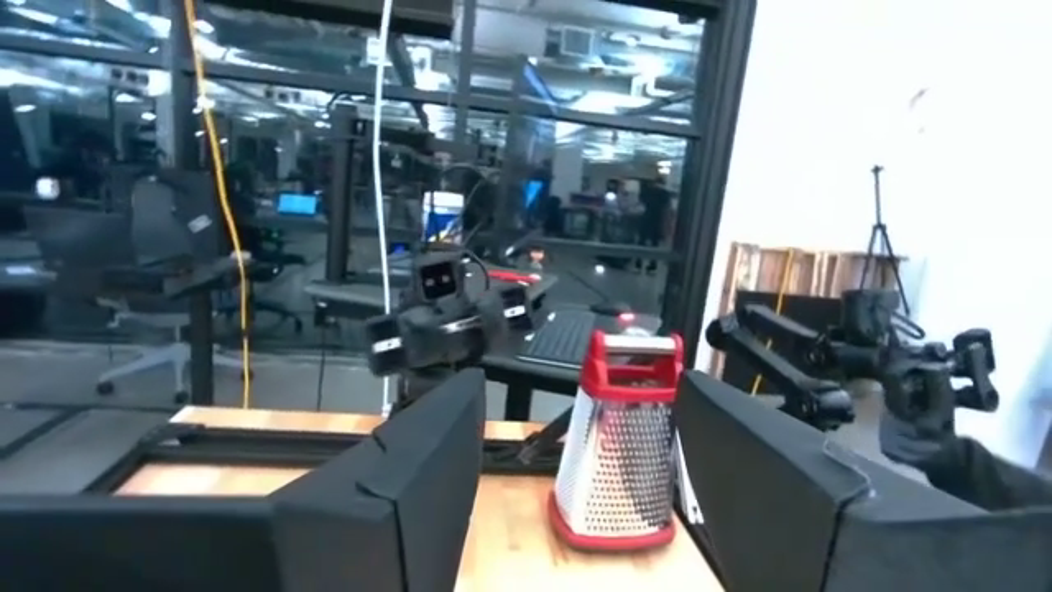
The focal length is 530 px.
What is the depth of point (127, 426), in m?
2.39
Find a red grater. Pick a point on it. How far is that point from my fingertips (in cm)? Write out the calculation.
Where the fingertips would meet: pixel (580, 394), depth: about 11.0 cm
Red grater: pixel (617, 434), depth: about 61.4 cm
Ahead = object depth - fingertip depth = 61.4 - 11.0 = 50.4 cm
Right of the fingertips: about 9.0 cm
Down from the fingertips: about 13.5 cm
Distance = sqrt(ahead^2 + right^2 + down^2) = sqrt(50.4^2 + 9.0^2 + 13.5^2) = 52.9 cm
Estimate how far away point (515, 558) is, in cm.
60.7
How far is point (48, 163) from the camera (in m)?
2.98
